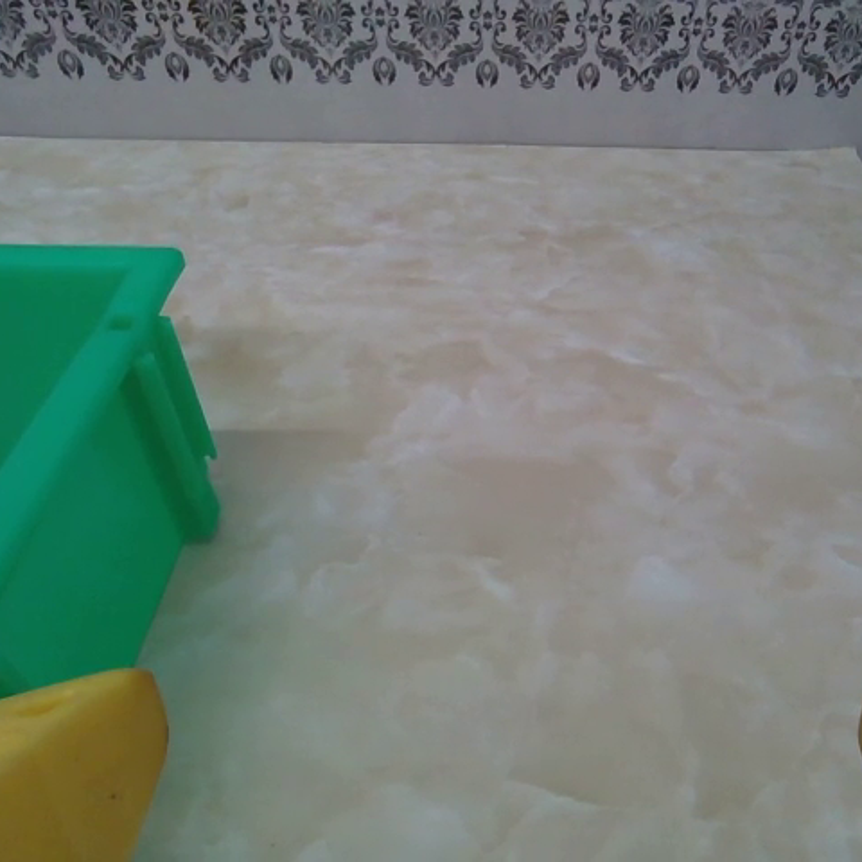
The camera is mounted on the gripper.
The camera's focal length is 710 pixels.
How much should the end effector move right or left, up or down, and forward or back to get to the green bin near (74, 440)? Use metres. 0.087 m left, 0.012 m up and 0.057 m forward to reach the green bin near (74, 440).
